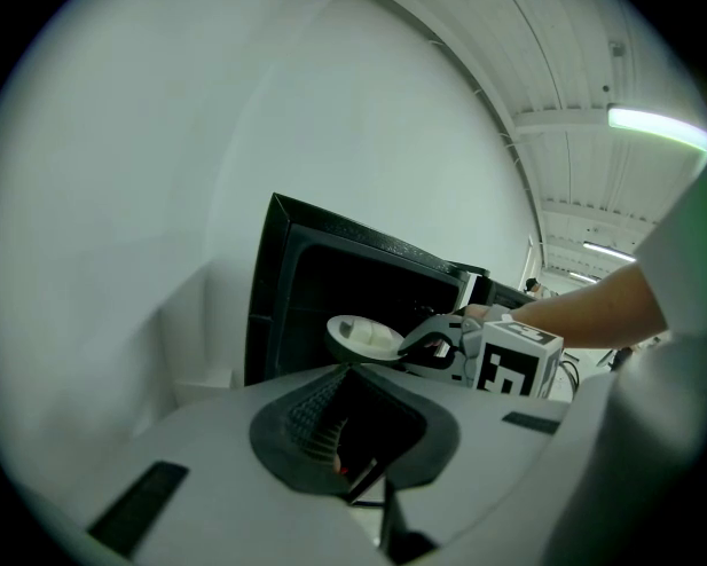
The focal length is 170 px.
The straight-line distance between the plate at (x=362, y=335) and the surface at (x=377, y=246) is 0.145 m.
Of the plate at (x=362, y=335) and the surface at (x=313, y=143), the camera is closer to the plate at (x=362, y=335).
The distance from the surface at (x=453, y=340) to the surface at (x=313, y=143) is 0.680 m.
From the viewpoint of this photo, the surface at (x=472, y=352) is 0.151 m away.
For the surface at (x=453, y=340) versus the surface at (x=311, y=146), the deeper object is the surface at (x=311, y=146).
